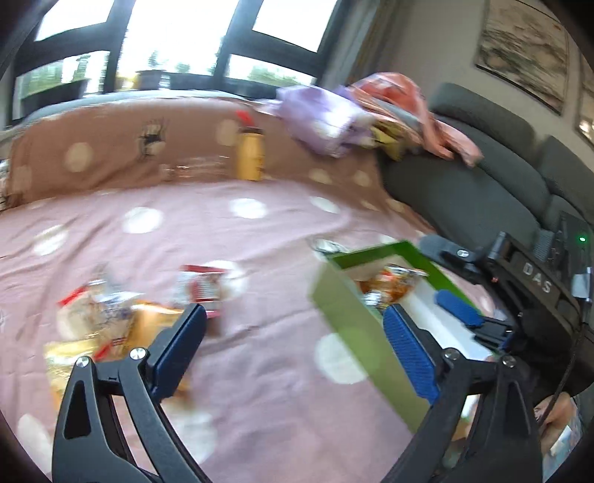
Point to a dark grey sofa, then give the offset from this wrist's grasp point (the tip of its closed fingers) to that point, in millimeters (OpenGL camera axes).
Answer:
(475, 175), offset (678, 294, -514)

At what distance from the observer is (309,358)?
0.234 metres

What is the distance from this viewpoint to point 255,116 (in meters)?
0.551

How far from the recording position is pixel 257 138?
534 millimetres

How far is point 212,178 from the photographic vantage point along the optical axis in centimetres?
49.6

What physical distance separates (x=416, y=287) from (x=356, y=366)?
8.18 inches

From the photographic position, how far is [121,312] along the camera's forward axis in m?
0.158

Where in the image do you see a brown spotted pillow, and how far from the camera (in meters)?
[123, 149], 0.380 meters

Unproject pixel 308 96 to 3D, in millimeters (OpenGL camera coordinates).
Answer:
(34, 467, -620)

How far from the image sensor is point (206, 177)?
1.609 ft

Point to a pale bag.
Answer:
(97,316)

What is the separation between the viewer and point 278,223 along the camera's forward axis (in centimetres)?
42.8

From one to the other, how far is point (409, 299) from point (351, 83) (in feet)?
4.168

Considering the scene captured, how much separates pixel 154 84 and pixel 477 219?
5.116 feet

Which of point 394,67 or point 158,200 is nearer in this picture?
point 158,200

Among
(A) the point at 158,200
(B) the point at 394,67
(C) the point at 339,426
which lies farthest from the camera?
(B) the point at 394,67

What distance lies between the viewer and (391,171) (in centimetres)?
82.6

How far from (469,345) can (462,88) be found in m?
1.177

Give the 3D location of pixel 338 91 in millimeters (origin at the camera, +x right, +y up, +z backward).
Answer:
(149, 555, -693)

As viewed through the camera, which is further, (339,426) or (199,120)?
(199,120)
